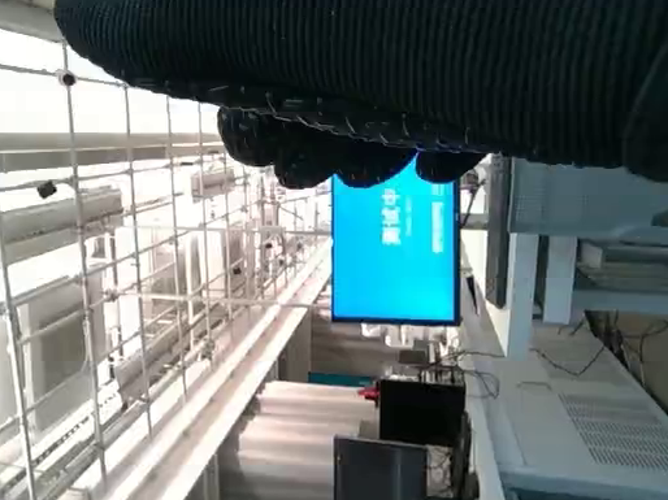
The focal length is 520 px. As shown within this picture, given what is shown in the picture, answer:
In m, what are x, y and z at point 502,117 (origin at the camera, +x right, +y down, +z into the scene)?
(0.018, -0.015, 0.058)

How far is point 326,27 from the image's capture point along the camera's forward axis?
60 mm

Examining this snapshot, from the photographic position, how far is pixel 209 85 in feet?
0.226

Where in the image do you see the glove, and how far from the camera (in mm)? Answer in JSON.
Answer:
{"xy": [412, 40], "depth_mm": 58}

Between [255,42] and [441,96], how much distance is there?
0.078 feet

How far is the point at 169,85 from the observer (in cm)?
7.0

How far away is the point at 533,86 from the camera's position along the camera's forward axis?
0.056 meters

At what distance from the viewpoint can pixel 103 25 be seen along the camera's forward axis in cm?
7.0

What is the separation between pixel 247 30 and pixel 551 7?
3.4 cm

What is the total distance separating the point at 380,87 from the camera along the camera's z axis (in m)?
0.061

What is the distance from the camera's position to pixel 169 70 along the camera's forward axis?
6.9cm

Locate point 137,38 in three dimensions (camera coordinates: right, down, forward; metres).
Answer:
(-0.027, -0.029, 0.069)

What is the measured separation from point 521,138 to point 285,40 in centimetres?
3.0

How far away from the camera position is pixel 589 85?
53mm
